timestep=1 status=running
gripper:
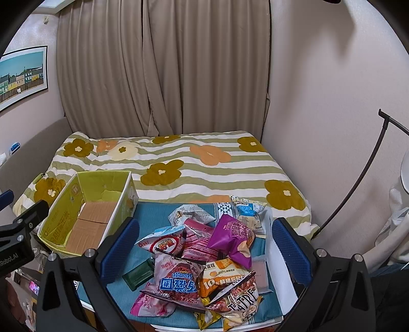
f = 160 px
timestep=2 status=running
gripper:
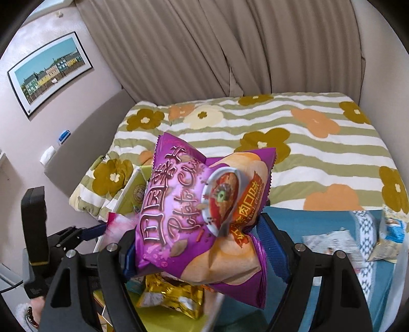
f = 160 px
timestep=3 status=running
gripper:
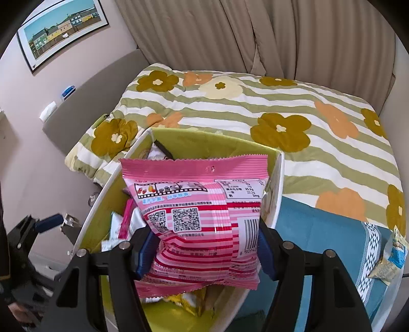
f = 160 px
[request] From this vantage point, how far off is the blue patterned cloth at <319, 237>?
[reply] 226 mm
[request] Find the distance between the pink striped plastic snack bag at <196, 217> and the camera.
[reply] 86 mm
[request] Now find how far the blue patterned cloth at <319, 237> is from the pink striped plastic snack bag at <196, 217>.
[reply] 285 mm
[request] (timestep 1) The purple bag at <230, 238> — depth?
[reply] 317 mm
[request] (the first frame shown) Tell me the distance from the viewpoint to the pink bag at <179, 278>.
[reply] 221 mm
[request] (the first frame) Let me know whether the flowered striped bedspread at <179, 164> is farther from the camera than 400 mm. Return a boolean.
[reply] true
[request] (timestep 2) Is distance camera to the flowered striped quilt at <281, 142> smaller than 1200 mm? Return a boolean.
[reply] true
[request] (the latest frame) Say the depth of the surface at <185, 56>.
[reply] 1123 mm
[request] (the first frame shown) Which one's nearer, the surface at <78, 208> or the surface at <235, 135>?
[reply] the surface at <78, 208>
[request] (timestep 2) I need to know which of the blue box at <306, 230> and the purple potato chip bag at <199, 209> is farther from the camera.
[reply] the blue box
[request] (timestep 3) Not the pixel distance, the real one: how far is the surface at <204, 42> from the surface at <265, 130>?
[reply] 997 mm
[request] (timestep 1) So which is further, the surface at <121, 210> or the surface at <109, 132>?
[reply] the surface at <109, 132>
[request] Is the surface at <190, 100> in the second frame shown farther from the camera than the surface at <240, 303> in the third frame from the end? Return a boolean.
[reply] true
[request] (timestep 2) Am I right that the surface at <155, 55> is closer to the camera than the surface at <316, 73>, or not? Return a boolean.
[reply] false
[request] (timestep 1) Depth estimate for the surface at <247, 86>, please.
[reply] 1314 mm
